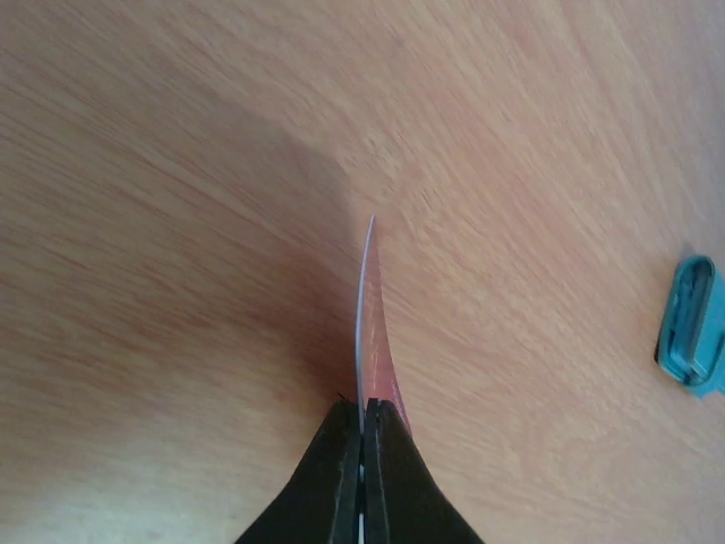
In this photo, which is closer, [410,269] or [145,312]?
[145,312]

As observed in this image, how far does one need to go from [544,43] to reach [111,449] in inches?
7.95

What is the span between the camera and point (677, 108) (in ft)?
0.889

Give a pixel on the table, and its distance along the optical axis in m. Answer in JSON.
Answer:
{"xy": [170, 228], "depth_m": 0.099}

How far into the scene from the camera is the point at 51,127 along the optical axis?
84mm

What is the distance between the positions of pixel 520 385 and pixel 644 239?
0.444 ft

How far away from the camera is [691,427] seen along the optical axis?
13.53 inches

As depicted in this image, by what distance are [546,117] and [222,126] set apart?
14.0 centimetres

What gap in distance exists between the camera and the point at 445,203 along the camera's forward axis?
0.152 m

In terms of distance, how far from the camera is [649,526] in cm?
30.6

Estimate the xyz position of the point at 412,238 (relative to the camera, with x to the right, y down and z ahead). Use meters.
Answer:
(0.017, -0.010, 0.144)

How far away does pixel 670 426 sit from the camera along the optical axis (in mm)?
314

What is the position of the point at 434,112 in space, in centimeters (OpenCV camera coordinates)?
(2.5, -5.1, 14.5)

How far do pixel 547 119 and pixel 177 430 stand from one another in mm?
178

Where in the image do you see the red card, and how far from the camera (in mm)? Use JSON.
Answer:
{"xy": [374, 341], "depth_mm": 135}

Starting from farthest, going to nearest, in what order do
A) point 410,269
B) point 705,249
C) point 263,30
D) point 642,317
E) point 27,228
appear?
point 705,249 > point 642,317 > point 410,269 > point 263,30 > point 27,228

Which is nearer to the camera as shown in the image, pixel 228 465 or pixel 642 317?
pixel 228 465

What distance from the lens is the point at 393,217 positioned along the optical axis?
138mm

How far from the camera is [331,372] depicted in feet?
0.423
